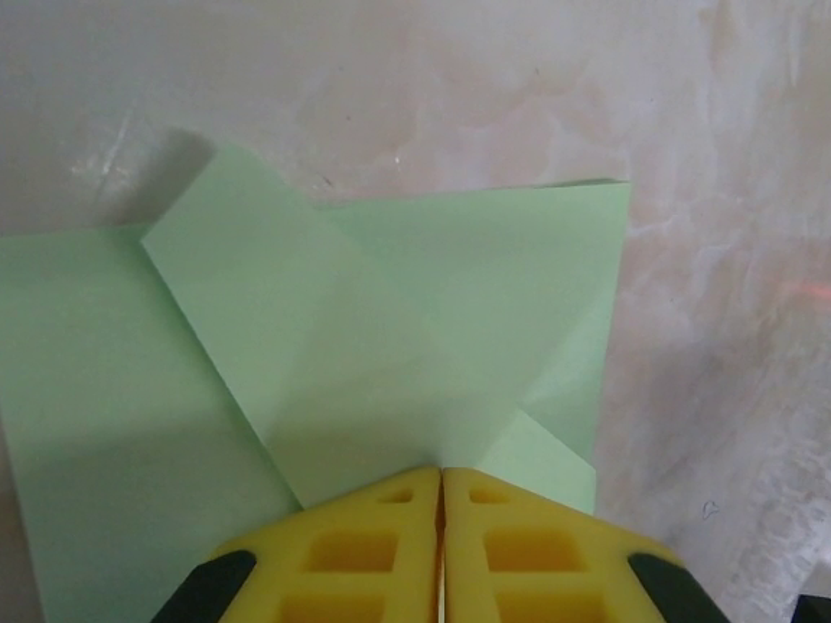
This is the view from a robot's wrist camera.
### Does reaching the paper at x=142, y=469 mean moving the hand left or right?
Left

